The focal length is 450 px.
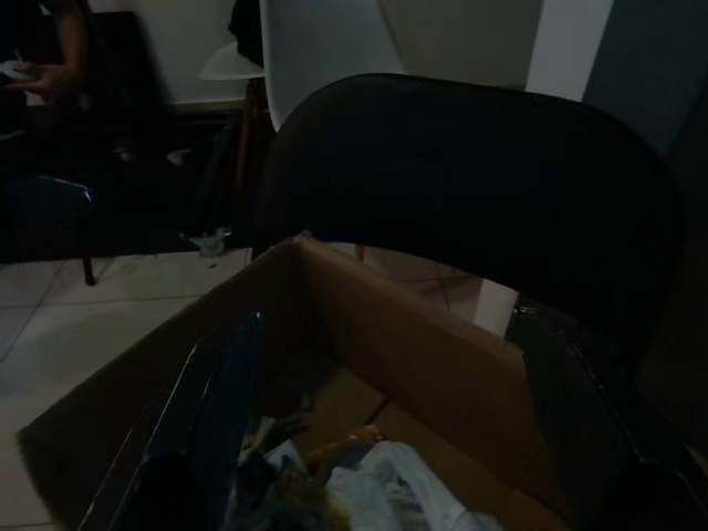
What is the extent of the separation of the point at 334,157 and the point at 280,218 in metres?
0.09

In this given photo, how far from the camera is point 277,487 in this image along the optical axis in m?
0.32

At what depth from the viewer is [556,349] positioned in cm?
8.9

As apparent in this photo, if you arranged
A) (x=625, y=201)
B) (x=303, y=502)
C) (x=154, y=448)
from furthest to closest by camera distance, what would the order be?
(x=625, y=201) → (x=303, y=502) → (x=154, y=448)

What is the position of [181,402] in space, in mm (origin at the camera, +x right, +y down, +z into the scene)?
(-28, 24, 74)

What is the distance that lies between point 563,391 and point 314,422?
392 mm

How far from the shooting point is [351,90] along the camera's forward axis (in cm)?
46.8

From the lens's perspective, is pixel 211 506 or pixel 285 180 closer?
pixel 211 506

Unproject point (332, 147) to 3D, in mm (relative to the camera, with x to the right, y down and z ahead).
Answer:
(-22, -116, 477)

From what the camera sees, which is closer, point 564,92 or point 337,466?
point 337,466

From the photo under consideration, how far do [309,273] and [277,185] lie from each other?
10.5 centimetres

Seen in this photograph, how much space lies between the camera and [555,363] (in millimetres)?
89

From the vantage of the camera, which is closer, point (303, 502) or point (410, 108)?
point (303, 502)

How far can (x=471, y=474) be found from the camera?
391 millimetres

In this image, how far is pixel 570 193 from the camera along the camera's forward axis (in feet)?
1.40

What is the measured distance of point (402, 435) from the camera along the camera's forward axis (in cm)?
42.8

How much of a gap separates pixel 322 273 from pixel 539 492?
263mm

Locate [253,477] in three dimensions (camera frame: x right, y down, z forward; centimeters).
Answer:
(-8.0, 17.7, 36.2)

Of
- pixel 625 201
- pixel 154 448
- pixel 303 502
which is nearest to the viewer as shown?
pixel 154 448

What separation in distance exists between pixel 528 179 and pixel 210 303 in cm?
31.7

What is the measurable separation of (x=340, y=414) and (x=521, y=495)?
17.6 centimetres

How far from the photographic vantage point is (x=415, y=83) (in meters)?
0.46

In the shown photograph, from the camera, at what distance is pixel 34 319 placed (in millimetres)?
1108
